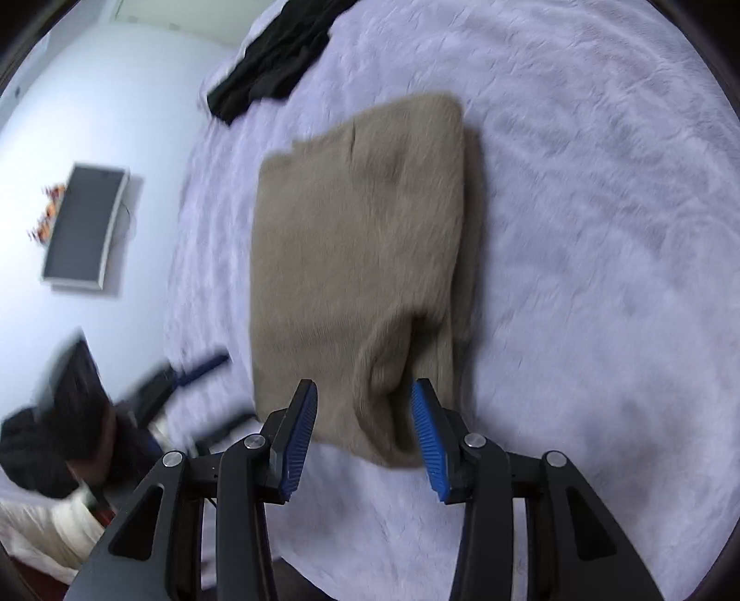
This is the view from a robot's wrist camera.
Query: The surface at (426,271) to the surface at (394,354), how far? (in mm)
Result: 46 mm
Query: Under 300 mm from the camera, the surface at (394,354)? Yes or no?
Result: Yes
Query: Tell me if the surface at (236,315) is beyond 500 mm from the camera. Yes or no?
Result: No
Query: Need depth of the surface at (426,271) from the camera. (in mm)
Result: 143 mm
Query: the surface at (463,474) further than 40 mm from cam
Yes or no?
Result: Yes
